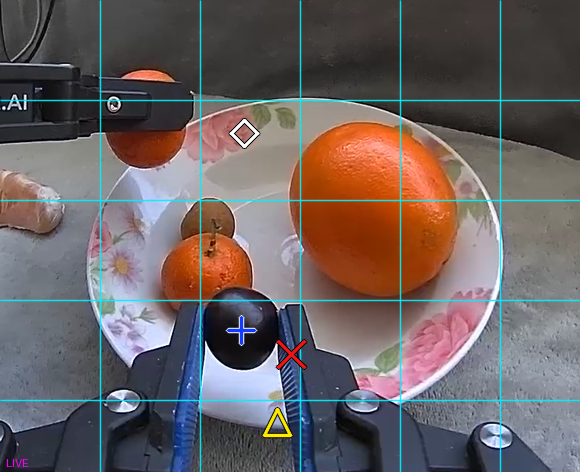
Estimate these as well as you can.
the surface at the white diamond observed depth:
24.0 centimetres
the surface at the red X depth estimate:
9.7 centimetres
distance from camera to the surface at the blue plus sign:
11.5 centimetres
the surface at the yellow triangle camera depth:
13.0 centimetres
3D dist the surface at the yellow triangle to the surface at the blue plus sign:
3.8 centimetres
